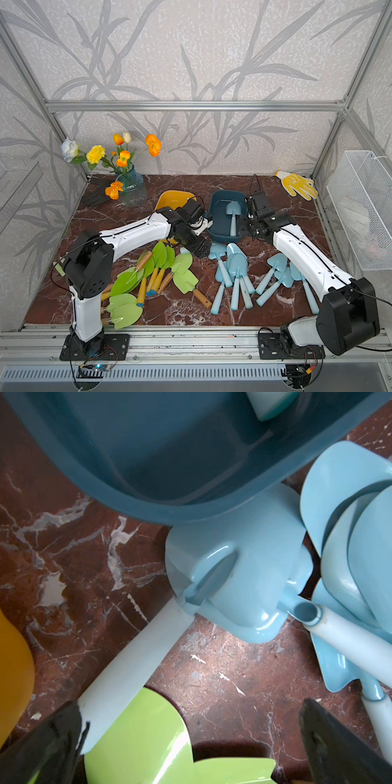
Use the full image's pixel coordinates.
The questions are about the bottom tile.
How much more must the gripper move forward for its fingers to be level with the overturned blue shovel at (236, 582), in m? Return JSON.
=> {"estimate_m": 0.05}
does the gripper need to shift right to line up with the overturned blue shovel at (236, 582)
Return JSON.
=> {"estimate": true}
